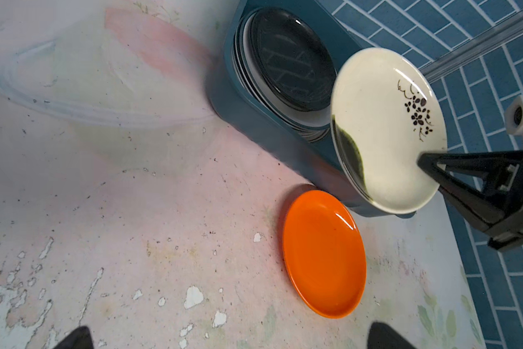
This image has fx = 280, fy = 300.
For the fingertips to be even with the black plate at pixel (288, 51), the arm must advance 354 mm.
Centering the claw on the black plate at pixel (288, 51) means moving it 87 mm to the right and 56 mm up.
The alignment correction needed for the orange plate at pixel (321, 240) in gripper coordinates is 131 mm to the right and 160 mm down.
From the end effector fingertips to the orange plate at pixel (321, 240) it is 319 mm.
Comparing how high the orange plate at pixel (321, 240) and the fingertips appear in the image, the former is higher.
